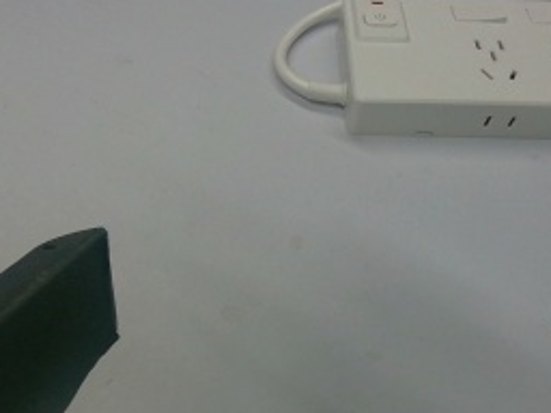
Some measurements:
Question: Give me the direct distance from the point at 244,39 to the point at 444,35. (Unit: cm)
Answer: 11.6

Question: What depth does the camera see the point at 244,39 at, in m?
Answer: 0.286

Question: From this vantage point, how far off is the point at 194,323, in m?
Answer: 0.188

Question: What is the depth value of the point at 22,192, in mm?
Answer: 222

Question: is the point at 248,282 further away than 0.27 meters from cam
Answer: no

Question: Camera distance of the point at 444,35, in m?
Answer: 0.251

